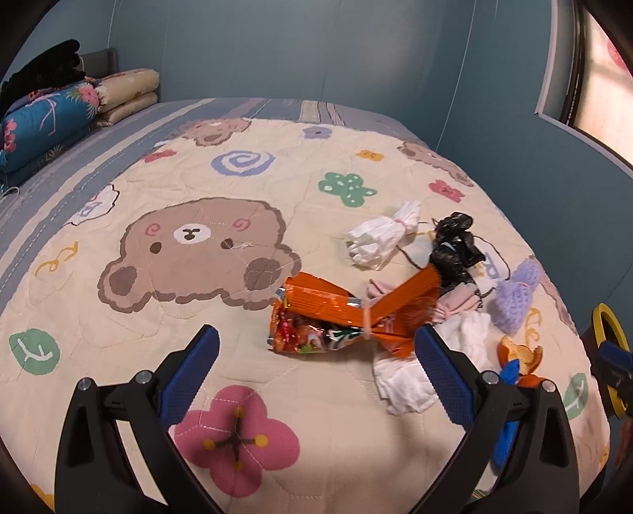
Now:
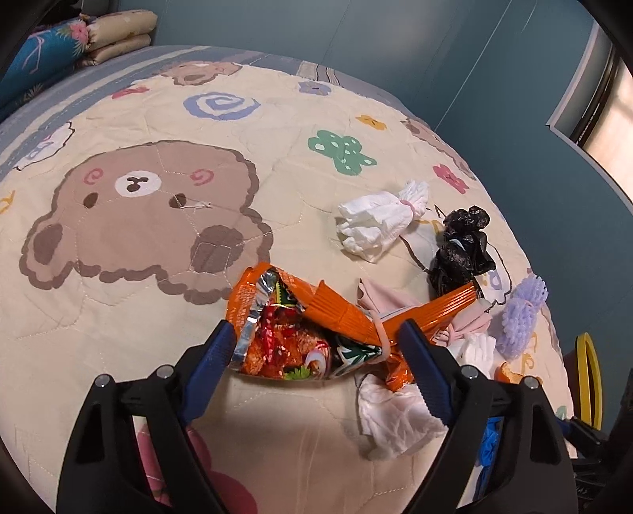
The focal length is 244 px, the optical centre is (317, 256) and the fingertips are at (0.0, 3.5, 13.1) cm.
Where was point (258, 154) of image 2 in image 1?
[281, 201]
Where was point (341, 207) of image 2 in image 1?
[349, 233]
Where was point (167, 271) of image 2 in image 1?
[228, 291]
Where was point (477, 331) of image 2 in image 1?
[471, 309]
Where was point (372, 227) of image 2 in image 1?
[372, 243]
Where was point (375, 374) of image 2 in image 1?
[386, 350]
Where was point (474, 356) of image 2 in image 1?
[469, 330]
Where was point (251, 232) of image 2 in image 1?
[285, 260]
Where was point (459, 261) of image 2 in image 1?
[447, 258]
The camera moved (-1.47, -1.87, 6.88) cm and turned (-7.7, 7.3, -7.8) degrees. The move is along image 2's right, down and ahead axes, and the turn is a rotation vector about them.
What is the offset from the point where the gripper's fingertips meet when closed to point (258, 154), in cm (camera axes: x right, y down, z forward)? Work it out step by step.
Match in image 1: (281, 201)
Lens distortion: small
With the camera's turn undone = (281, 201) rotated by (7.7, -7.3, 7.8) degrees = (257, 156)
Parallax in y = 156 − 154 = 2 px, too small to triangulate
Estimated depth ≈ 23.8 cm
Right of the camera ≈ -6.3 cm
Down from the camera ≈ -11.0 cm
From the fingertips = (right, down, depth) − fingertips = (-6.3, -11.0, 23.8) − (0.0, 3.5, 13.1) = (-6.3, -14.5, 10.7) cm
Is that point where the fingertips would close? no
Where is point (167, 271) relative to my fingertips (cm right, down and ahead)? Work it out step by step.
Match in image 1: (228, 291)
Lens distortion: large, but it has little effect on this depth
With the camera's turn undone = (228, 291) rotated by (7.7, -7.3, 7.8) degrees = (190, 244)
Parallax in y = 244 − 271 = -27 px
Pixels from centre = 244 − 256 = -12 px
Depth = (focal length × move down − pixels from centre × move ahead) / parallax = (244 × (-1.87) − (-12) × 6.88) / (-27) = (-456.28 − (-82.56)) / (-27) = -373.72 / (-27) = 13.8 cm
Right of the camera ≈ -9.9 cm
Down from the camera ≈ 0.9 cm
From the fingertips = (right, down, depth) − fingertips = (-9.9, 0.9, 13.8) − (0.0, 3.5, 13.1) = (-9.9, -2.6, 0.7) cm
Is that point where the fingertips would close? no
